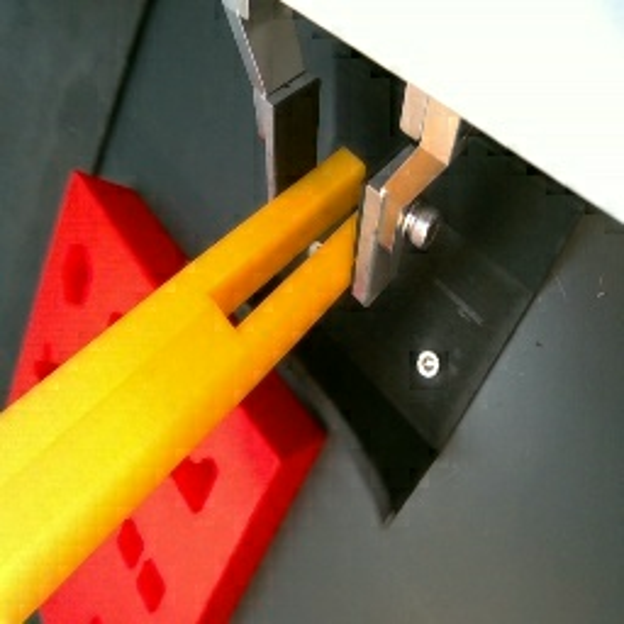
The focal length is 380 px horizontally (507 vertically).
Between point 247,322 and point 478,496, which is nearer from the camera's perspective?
point 247,322

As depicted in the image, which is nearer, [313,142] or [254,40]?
[254,40]

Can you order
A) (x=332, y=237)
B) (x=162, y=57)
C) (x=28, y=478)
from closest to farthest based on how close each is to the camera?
(x=28, y=478) → (x=332, y=237) → (x=162, y=57)

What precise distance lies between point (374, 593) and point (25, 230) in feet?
1.208

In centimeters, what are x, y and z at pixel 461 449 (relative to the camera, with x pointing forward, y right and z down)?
(18.6, 7.7, 5.0)

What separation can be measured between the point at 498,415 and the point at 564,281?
53 millimetres

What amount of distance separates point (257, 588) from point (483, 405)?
169 millimetres

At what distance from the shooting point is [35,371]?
0.998ft

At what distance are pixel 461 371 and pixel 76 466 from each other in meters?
0.157

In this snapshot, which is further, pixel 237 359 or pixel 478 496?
pixel 478 496

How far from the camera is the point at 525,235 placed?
154mm

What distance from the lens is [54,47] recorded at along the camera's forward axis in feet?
0.999

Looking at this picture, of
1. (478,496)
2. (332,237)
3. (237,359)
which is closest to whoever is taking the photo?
(237,359)

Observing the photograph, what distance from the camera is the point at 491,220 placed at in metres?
0.164

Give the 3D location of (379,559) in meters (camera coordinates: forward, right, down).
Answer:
(0.207, 0.040, 0.100)

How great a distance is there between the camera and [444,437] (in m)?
0.184

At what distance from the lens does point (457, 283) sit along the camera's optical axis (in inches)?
7.14

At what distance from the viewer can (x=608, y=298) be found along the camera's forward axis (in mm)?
157

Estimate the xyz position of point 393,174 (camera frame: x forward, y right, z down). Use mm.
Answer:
(117, 27, -32)

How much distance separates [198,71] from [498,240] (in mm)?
231

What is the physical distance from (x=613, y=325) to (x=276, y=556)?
7.96 inches

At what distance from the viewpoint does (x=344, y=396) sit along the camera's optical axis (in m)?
0.169

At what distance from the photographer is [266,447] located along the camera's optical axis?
0.185 meters
